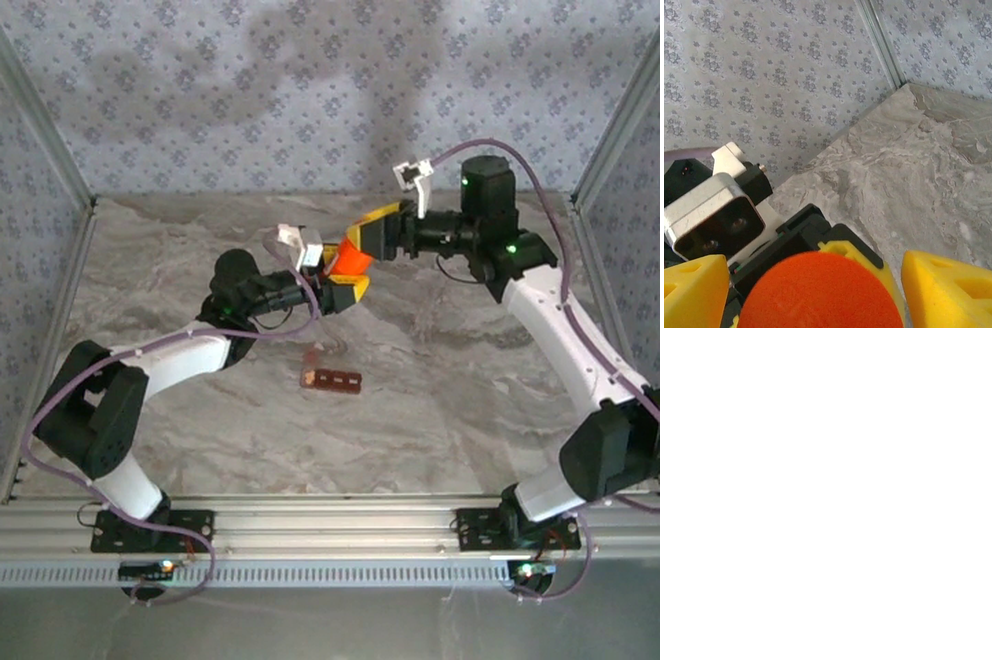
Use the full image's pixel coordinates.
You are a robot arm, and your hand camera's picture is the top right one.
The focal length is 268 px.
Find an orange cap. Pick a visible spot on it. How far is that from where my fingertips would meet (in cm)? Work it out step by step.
Where the fingertips would meet: at (814, 265), depth ≈ 9.3 cm
Orange cap: at (821, 290), depth ≈ 8.0 cm
Forward = object depth - fingertip depth = 8.0 - 9.3 = -1.3 cm
Right of the fingertips ≈ 0.2 cm
Down from the fingertips ≈ 0.2 cm
Straight-line distance = √(forward² + right² + down²) = √((-1.3)² + 0.2² + 0.2²) = 1.3 cm
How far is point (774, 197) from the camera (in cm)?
74.8
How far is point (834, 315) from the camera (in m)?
0.075
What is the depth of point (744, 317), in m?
0.077
